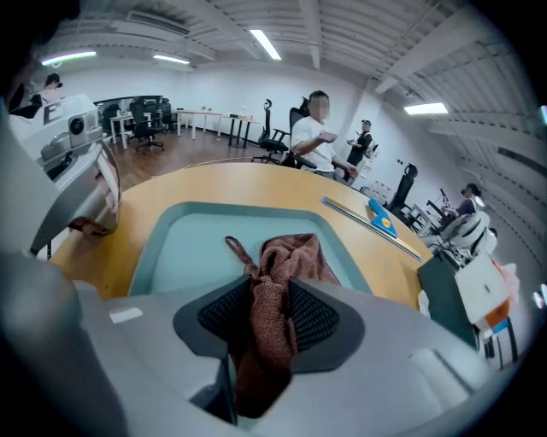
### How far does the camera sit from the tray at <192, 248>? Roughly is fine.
Around 13 cm.

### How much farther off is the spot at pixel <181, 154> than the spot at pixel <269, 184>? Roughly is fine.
Around 184 cm.

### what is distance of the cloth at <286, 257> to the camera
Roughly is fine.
Around 11 cm.

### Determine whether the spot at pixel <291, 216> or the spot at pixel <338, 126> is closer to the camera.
The spot at pixel <291, 216>.

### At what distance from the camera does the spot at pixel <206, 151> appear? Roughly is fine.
Around 247 cm.

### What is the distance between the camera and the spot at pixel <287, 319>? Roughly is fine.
Around 9 cm.

